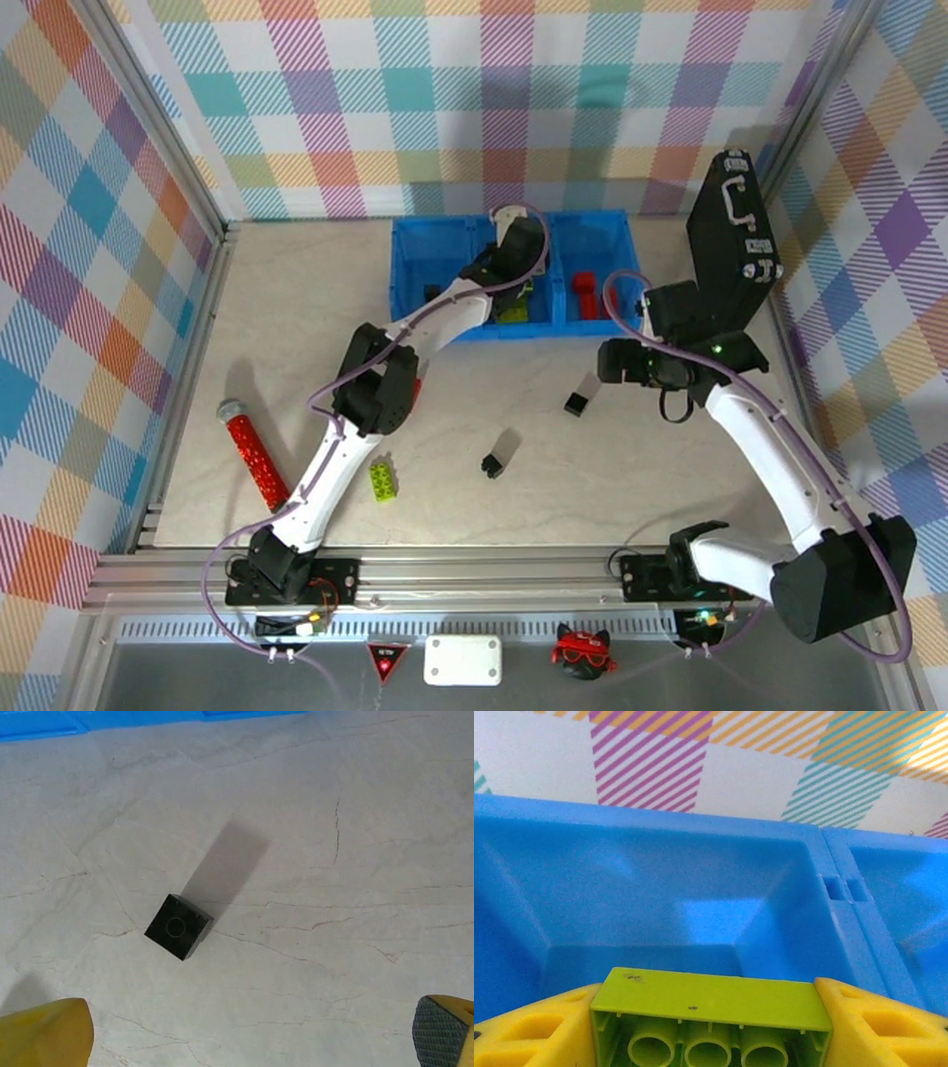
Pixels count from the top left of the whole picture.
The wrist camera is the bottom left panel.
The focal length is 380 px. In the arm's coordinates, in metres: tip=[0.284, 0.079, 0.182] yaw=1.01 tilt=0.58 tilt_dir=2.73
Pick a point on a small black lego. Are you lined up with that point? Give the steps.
Small black lego: at (178, 926)
Spot straight below the gripper: (277, 953)
Gap right in the image ≈ -0.063 m
Gap up in the image ≈ 0.019 m
Image right, in the arm's axes = (cos(yaw), sin(yaw)) = (cos(1.01), sin(1.01)) = (0.532, 0.847)
Image up, in the arm's axes = (-sin(yaw), cos(yaw)) = (-0.847, 0.532)
Move = gap right × image right + gap up × image up = -0.063 × (0.532, 0.847) + 0.019 × (-0.847, 0.532) = (-0.050, -0.043) m
Target = tip + move = (0.284, 0.079) + (-0.050, -0.043) = (0.234, 0.036) m
Distance to move = √((-0.050)² + (-0.043)²) = 0.066 m
Lined up (within 0.02 m)? 0.066 ≥ 0.02, so no
